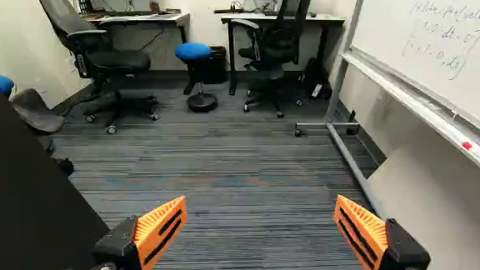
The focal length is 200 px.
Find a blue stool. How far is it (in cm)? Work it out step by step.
Pixel: (193, 53)
Opposite edges: (192, 43), (199, 111)
Span in pixels = sqrt((199 - 192)**2 + (111 - 43)**2) = 68 px
Real span ~ 61.8 cm
Distance = focal length * real span / span in pixels = 200 * 61.8 / 68 = 181.8 cm
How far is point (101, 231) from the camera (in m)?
0.818
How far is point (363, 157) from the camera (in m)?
1.521
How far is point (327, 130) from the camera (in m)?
1.820
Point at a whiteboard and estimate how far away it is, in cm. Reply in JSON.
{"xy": [436, 22], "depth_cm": 68.2}
